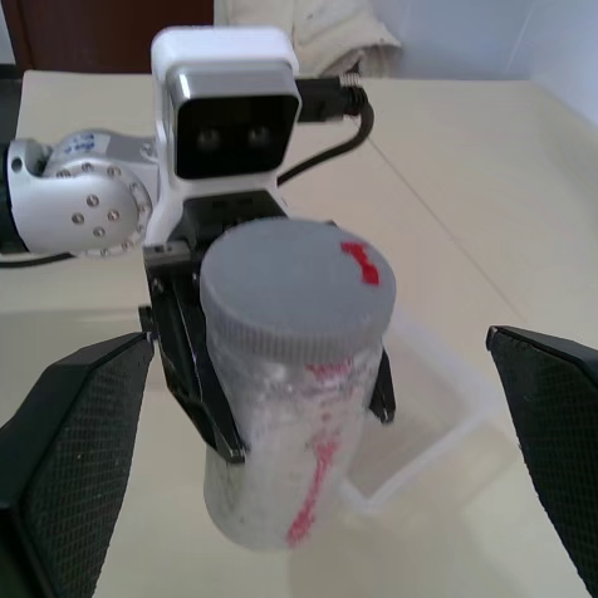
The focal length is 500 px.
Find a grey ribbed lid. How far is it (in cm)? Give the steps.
Position in the image: (290, 294)
Edges: (201, 281), (393, 302)
Apparent size = sqrt((393 - 201)**2 + (302 - 281)**2) = 193 px
Real size ~ 4.4 cm
Distance = focal length * real size / apparent size = 500 * 4.4 / 193 = 11.4 cm
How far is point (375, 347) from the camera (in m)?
0.115
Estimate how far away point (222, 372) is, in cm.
12.4
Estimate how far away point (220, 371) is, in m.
0.126
